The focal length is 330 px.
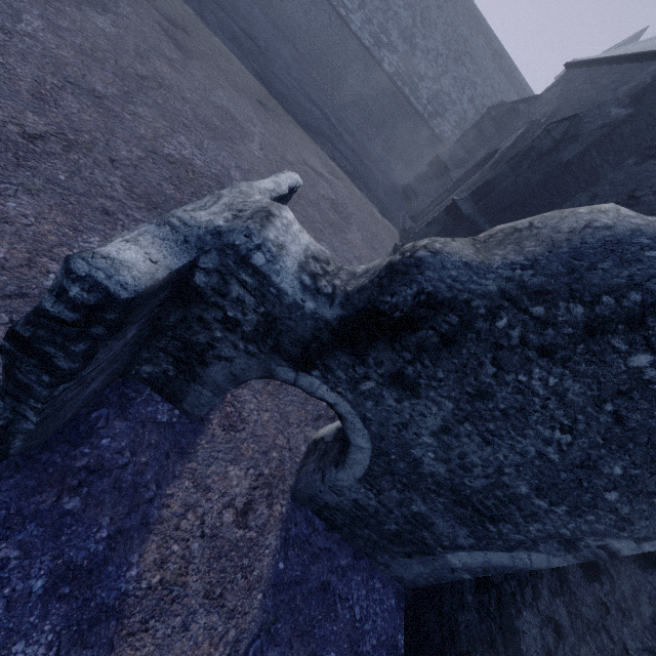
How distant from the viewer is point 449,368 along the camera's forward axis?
2.18 metres

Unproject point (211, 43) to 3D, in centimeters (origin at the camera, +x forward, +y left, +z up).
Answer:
(966, 342, 837)

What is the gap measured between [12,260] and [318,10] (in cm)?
2408

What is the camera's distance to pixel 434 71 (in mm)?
20922

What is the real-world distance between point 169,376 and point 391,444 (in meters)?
2.04

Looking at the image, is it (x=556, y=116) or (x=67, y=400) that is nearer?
(x=67, y=400)

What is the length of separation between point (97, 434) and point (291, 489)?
1936 millimetres

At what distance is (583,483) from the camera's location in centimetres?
239

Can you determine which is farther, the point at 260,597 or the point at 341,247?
the point at 341,247

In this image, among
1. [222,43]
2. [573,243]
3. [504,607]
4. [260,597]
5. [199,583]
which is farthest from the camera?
[222,43]

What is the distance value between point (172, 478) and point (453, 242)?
291 cm

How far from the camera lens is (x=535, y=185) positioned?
923 centimetres

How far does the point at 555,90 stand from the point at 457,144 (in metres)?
3.84

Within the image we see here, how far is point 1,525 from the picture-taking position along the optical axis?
204cm

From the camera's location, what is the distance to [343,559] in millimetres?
3521

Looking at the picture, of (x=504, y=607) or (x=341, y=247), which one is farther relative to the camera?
(x=341, y=247)

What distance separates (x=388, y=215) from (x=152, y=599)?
12976 mm

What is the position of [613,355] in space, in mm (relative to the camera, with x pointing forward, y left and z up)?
(1868, -1626, -155)

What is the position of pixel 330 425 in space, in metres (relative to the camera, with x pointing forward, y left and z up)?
(4.01, -0.03, -1.20)

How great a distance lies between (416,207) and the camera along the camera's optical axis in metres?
15.0

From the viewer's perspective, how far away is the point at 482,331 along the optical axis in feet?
6.54

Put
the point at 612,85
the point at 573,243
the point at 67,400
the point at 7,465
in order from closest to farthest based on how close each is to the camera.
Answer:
the point at 573,243, the point at 67,400, the point at 7,465, the point at 612,85

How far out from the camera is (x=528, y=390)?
2.12m
